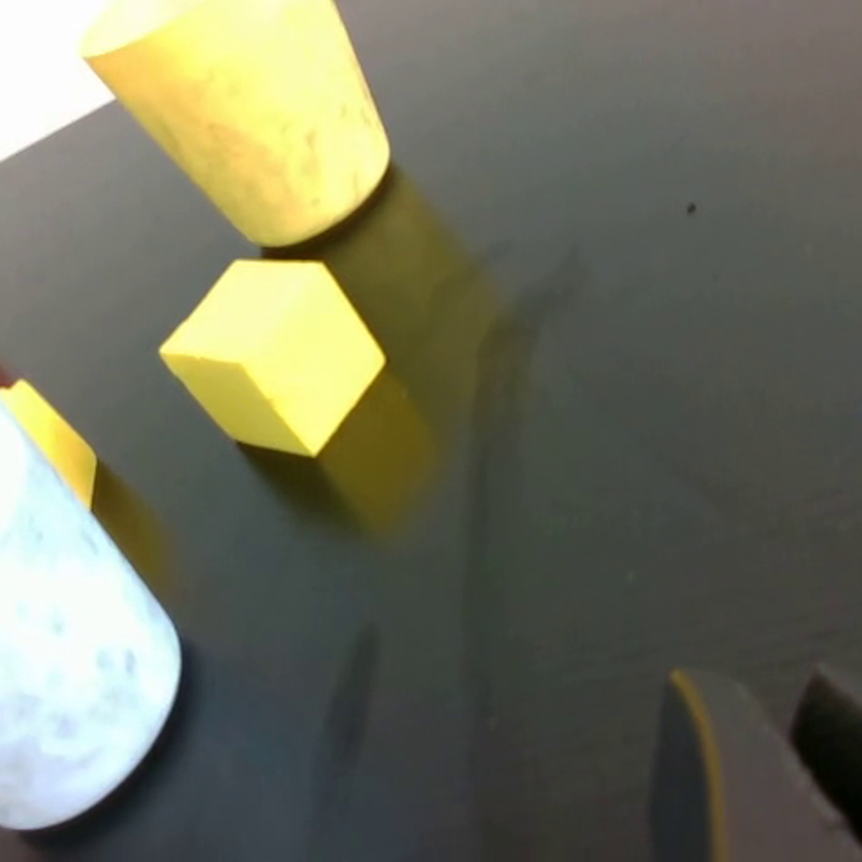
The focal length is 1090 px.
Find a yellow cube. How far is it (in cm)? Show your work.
Position in the image: (275, 352)
Endpoints: (210, 293), (348, 412)
Size in pixels = sqrt((348 - 210)^2 + (412 - 293)^2) = 182 px
Real size: about 4.1 cm
Distance from the camera = focal length * real size / size in pixels = 1090 * 4.1 / 182 = 24.6 cm
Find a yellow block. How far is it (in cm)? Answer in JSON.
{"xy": [74, 460], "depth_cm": 28.3}
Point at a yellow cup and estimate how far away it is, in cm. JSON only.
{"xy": [247, 87], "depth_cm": 28.0}
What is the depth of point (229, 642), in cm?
21.9
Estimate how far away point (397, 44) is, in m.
0.372
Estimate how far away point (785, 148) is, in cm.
23.1
